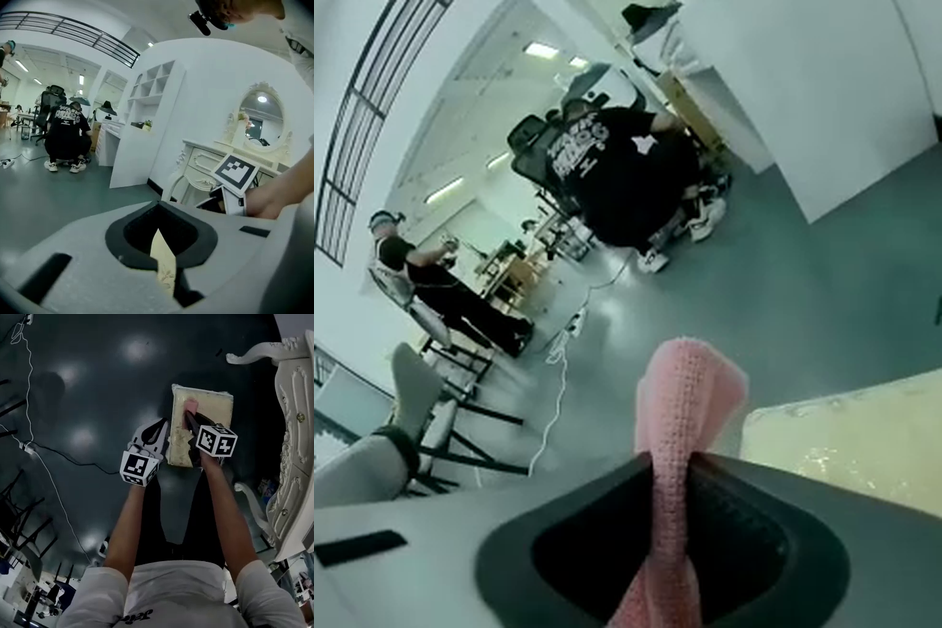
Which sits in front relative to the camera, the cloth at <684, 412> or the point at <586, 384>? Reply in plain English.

The cloth at <684, 412> is closer to the camera.

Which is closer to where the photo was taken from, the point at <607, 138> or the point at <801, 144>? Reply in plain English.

the point at <801, 144>

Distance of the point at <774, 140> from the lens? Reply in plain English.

About 68.5 cm.

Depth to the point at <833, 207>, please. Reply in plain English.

78.8 cm from the camera.

